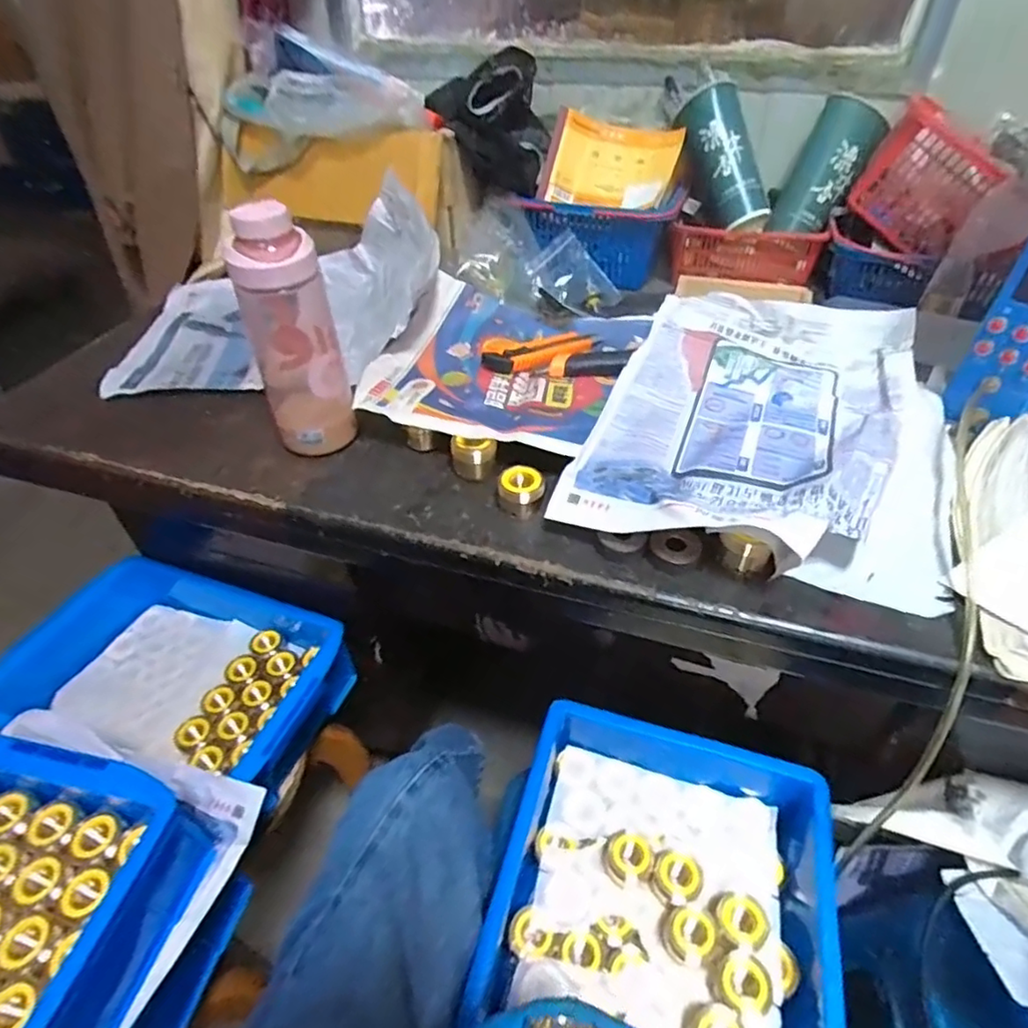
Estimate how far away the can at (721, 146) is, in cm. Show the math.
Opposite edges: (699, 87), (740, 229)
Actual size ≈ 19.0 cm
Size in the image = √((740 − 699)² + (229 − 87)²) = 148 px
Focal length ≈ 600 px
Distance = focal length × actual size ÷ size in the image = 600 × 19.0 ÷ 148 = 77.0 cm
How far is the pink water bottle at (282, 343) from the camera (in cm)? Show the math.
Opposite edges: (255, 200), (324, 454)
Actual size ≈ 23.1 cm
Size in the image = √((324 − 255)² + (454 − 200)²) = 263 px
Distance = focal length × actual size ÷ size in the image = 600 × 23.1 ÷ 263 = 52.7 cm
